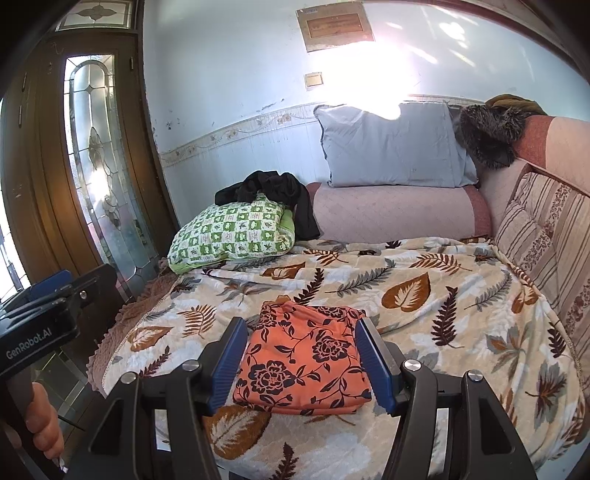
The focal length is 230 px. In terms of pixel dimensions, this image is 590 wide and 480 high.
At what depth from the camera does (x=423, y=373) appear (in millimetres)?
70

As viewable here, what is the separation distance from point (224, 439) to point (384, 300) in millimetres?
489

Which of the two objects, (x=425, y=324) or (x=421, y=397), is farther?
(x=425, y=324)

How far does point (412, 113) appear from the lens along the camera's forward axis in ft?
2.238

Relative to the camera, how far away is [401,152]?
0.747 metres

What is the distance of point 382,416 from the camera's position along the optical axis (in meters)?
0.286

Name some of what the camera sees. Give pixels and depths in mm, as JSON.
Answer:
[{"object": "leaf-patterned blanket", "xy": [424, 295], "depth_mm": 532}]

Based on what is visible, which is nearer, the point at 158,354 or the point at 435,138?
the point at 158,354

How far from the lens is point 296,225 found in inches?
33.68

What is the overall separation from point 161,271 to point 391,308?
0.889m

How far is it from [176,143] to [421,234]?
1.408 metres

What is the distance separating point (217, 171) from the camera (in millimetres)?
1148

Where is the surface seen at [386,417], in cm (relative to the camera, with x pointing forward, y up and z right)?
(28.4, -25.7, 14.3)

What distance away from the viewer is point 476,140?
0.619m

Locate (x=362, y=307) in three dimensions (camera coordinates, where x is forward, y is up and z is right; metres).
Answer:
(0.549, -0.120, 0.160)

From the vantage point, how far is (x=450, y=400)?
0.061 meters

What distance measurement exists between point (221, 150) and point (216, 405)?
1.266 meters
